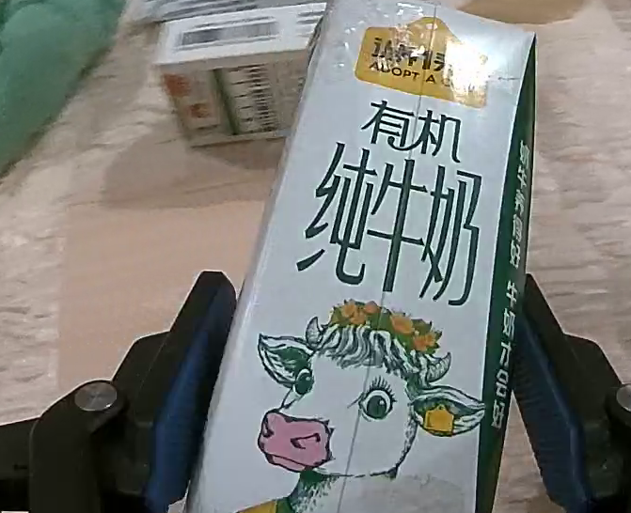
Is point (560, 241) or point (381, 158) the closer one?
point (381, 158)

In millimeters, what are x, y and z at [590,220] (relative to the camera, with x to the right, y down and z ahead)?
(103, -11, 202)

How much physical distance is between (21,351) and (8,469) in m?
0.140

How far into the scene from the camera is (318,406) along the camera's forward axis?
85 mm

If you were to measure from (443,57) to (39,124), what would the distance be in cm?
20.3

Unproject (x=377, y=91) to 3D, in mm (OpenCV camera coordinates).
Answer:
(11, -30, 102)

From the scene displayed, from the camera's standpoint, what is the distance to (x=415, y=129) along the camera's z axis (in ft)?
0.328

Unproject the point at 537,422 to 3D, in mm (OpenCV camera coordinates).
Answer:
(35, 29, 88)

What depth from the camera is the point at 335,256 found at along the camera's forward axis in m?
0.092

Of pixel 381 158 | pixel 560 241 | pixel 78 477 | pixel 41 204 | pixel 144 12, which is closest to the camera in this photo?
pixel 78 477

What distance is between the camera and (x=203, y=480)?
0.082 m

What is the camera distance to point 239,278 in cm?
20.8

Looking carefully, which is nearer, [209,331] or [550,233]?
[209,331]

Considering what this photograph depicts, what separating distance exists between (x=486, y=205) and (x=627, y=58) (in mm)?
214

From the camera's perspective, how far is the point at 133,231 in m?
0.222

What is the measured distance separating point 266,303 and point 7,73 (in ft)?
0.654

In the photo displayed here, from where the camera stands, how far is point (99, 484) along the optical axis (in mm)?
68

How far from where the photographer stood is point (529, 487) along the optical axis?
161 mm

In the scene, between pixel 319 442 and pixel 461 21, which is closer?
pixel 319 442

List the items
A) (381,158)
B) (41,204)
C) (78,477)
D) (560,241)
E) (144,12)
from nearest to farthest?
(78,477), (381,158), (560,241), (41,204), (144,12)

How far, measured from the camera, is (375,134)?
9.9 centimetres

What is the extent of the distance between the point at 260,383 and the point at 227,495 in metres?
0.018

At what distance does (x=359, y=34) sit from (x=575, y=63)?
0.608 ft
